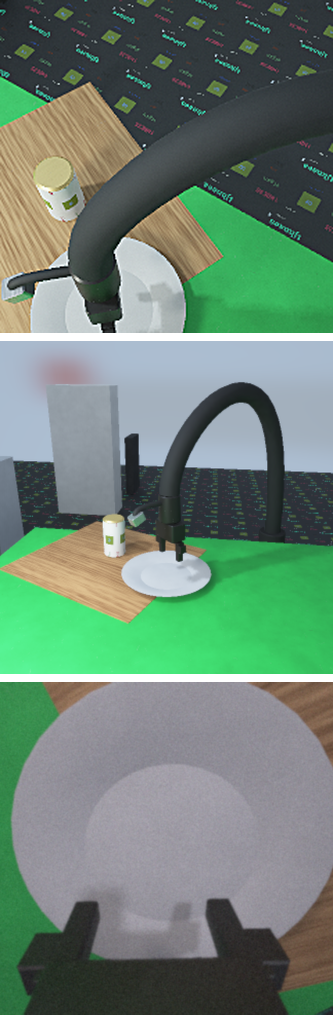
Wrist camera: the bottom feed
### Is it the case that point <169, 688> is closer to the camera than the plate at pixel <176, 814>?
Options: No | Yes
Yes

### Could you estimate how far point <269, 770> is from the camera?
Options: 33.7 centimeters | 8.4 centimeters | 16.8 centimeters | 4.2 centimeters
16.8 centimeters

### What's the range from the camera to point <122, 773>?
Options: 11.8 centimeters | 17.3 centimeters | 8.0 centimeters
17.3 centimeters

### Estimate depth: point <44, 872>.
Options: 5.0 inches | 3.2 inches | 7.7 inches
7.7 inches

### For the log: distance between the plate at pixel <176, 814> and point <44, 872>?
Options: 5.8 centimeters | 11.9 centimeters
11.9 centimeters

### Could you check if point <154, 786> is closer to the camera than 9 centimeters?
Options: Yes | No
No

